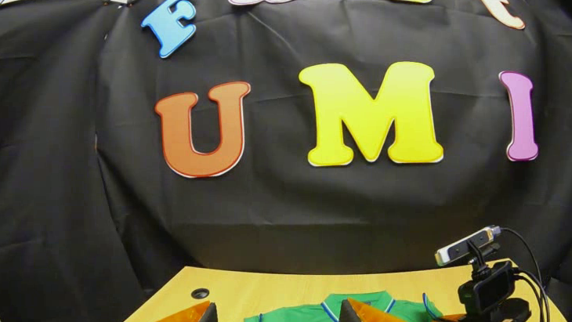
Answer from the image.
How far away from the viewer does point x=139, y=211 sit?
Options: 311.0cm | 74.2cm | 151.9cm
74.2cm

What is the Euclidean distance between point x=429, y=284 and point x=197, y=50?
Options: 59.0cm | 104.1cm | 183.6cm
104.1cm

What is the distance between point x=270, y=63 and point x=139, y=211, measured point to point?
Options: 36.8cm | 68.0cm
68.0cm

